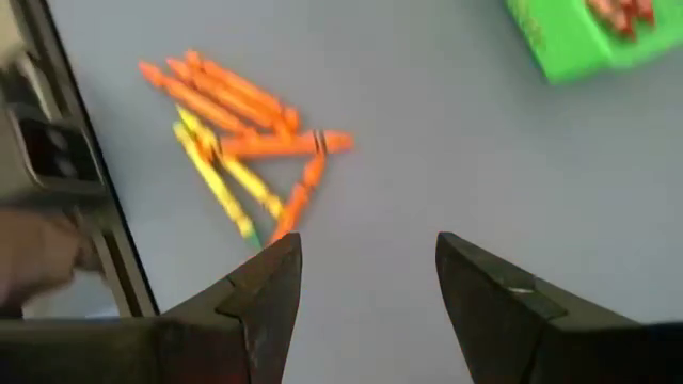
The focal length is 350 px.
real distance the surface at 419,259 to the surface at 474,191 (m): 0.053
the surface at 391,146 distance from lens (m): 0.214
dist the surface at 391,146 to the surface at 551,85 (m): 0.107
closer to viewer the surface at 489,261 vs the surface at 419,259: surface at 489,261
